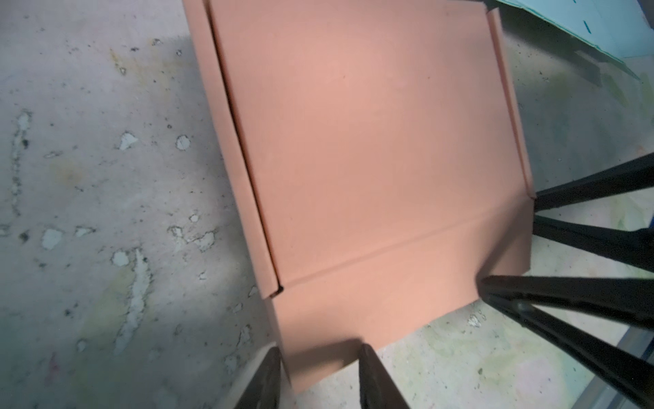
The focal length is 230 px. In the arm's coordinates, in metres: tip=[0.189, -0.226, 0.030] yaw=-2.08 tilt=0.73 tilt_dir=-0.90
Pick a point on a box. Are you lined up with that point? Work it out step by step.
Box: at (362, 95)
Where the gripper would land if lowered vertically: (316, 356)
Error right in the picture: about 0.014 m
Error up in the picture: about 0.100 m
Picture right, in the arm's axes = (cos(yaw), sin(yaw)) = (cos(-2.08), sin(-2.08)) = (-0.487, -0.873)
Picture up, in the arm's axes = (-sin(yaw), cos(yaw)) = (0.873, -0.487)
Move = error right * picture right + error up * picture up = 0.014 * (-0.487, -0.873) + 0.100 * (0.873, -0.487) = (0.080, -0.061) m
New position = tip + move = (0.189, -0.226) + (0.080, -0.061) = (0.269, -0.287) m
Distance to move = sqrt(0.080^2 + (-0.061)^2) = 0.101 m
Lined up (within 0.02 m)? 0.101 >= 0.02, so no
